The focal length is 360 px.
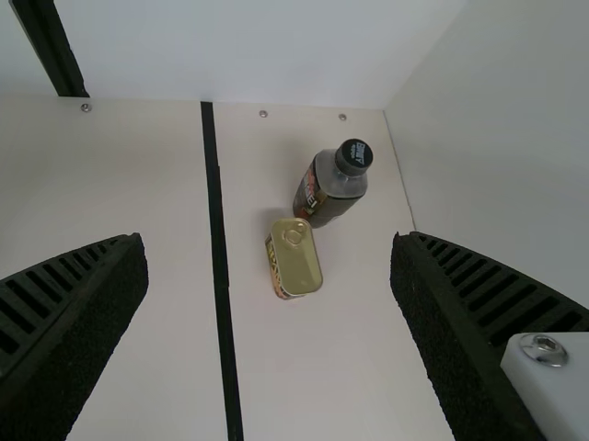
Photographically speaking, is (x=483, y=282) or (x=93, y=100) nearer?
(x=483, y=282)

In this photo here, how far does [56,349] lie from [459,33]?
0.56 metres

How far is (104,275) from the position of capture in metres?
0.09

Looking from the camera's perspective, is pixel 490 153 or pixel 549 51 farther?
pixel 490 153

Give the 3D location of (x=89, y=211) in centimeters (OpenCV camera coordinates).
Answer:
(-26.3, -1.1, 45.9)

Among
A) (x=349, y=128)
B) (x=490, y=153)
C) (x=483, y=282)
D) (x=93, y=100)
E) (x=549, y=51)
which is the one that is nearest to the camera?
(x=483, y=282)

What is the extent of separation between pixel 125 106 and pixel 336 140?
328 millimetres

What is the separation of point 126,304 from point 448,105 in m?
0.52

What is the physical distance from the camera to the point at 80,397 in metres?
0.08

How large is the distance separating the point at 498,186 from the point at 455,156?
0.08 metres

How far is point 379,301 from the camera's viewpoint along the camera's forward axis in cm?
51.9

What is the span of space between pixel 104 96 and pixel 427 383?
0.61m

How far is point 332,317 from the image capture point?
49.2 cm

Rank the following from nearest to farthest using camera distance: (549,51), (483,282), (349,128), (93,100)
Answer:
(483,282)
(549,51)
(93,100)
(349,128)

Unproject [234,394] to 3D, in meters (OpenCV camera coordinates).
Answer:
(-0.072, 0.207, 0.426)

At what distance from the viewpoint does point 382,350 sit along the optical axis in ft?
1.62

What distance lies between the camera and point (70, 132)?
0.49 metres

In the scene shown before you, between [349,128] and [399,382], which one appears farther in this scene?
[349,128]

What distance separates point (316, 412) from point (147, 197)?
1.154ft

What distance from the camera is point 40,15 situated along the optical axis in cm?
39.3

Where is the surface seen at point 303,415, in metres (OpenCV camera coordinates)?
(0.010, 0.238, 0.437)

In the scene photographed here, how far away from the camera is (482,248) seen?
46.0cm

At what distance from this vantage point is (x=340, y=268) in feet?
1.71
